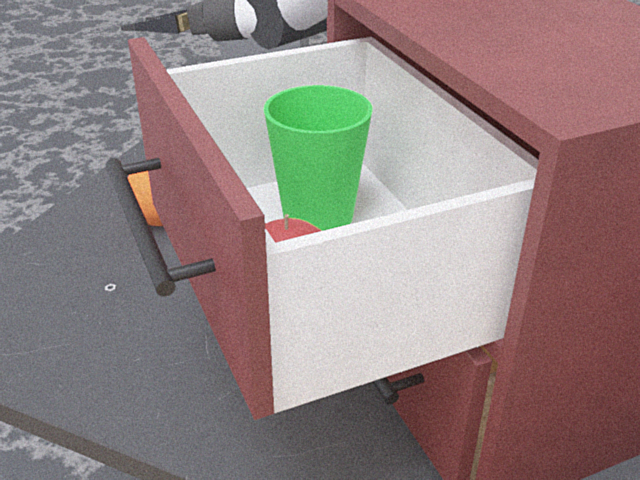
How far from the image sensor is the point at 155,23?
110.9cm

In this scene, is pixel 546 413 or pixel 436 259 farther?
pixel 546 413

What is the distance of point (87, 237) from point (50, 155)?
1786 millimetres

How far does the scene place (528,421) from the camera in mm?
505

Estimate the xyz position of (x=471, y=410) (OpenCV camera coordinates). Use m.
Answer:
(0.102, 0.115, 0.504)

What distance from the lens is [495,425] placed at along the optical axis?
49.8cm

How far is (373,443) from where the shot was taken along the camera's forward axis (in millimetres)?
615

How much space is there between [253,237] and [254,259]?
13 mm

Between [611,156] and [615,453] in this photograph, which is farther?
[615,453]

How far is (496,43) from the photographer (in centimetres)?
47.6

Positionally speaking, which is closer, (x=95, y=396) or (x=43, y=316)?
(x=95, y=396)

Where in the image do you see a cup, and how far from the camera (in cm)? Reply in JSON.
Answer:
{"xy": [318, 157], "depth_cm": 51.1}

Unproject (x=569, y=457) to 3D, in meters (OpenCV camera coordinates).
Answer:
(0.186, 0.162, 0.558)

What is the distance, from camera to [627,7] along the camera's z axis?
53.3cm

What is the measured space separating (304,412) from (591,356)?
253 mm

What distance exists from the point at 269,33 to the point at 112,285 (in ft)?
1.535

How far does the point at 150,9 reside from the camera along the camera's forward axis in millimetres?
3683

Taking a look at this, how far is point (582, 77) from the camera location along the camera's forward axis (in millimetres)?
433
